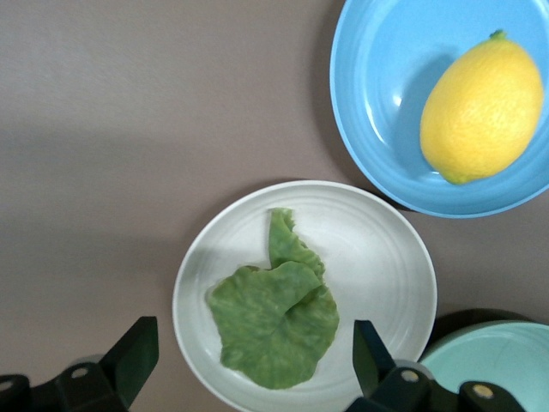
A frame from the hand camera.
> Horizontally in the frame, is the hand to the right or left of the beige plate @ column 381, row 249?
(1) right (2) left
2
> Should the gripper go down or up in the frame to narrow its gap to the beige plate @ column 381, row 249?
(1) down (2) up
2
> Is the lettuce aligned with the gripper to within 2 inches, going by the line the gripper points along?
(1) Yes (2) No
1
